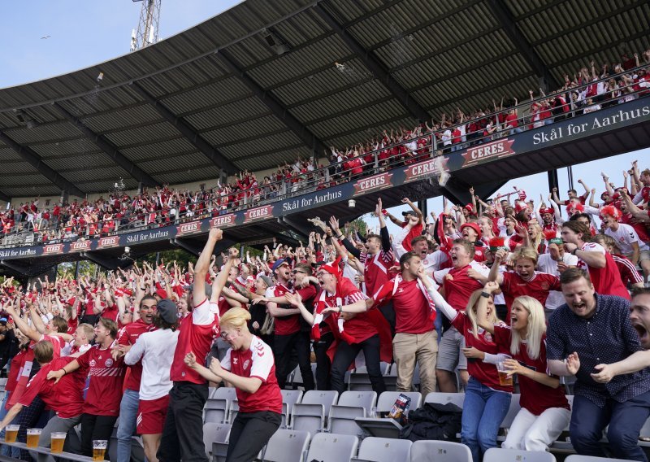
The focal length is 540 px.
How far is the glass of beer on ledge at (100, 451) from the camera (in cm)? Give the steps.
Edge pixels: (99, 439), (99, 461)
Physical span ≈ 20.1 cm
Span in pixels = 461 - 439 = 22 px
Distance = focal length × physical span / span in pixels = 540 × 20.1 / 22 = 493.4 cm
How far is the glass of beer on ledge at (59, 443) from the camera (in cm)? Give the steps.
Edge pixels: (58, 431), (58, 453)
Physical span ≈ 20.9 cm
Span in pixels = 453 - 431 = 22 px
Distance = focal length × physical span / span in pixels = 540 × 20.9 / 22 = 513.0 cm
